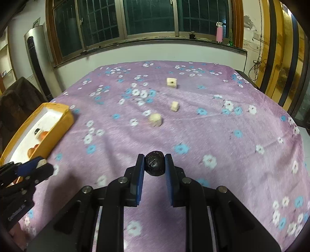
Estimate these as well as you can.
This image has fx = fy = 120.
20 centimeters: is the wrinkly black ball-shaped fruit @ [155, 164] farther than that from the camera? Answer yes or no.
No
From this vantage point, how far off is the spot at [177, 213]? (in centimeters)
About 11.5 centimeters
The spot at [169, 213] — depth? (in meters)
About 0.116 meters
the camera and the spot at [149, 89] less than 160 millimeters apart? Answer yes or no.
No
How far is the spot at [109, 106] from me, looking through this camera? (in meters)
About 0.284 meters
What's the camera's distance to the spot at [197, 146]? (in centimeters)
About 18.3 centimeters
